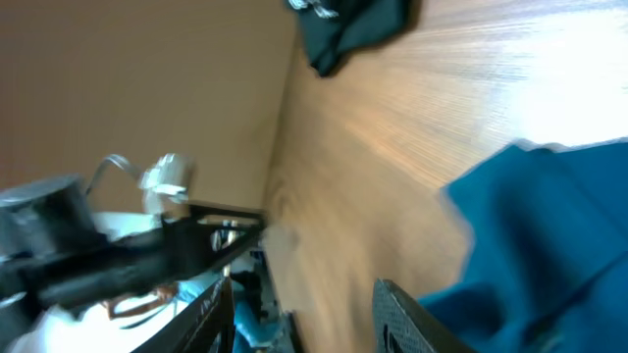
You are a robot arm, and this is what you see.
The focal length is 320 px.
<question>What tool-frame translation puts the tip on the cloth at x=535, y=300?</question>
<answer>Right 97 millimeters, then down 35 millimeters, then forward 31 millimeters.</answer>
